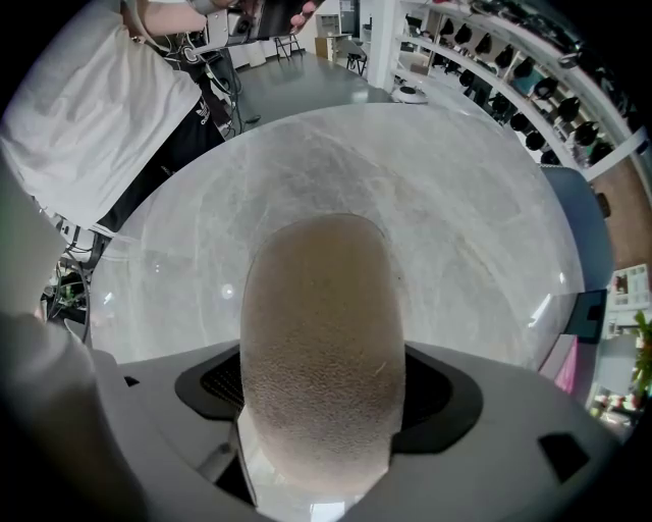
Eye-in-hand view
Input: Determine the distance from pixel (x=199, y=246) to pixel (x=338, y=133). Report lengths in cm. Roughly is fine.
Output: Estimated: 18 cm.
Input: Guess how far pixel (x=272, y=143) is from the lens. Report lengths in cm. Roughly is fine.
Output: About 14 cm.
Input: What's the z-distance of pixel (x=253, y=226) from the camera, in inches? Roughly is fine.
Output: It's 5 in away.
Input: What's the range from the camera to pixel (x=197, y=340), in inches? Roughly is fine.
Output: 4 in from the camera.
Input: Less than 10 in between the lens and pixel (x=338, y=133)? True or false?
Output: true
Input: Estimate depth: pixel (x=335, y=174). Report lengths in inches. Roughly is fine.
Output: The depth is 5 in.
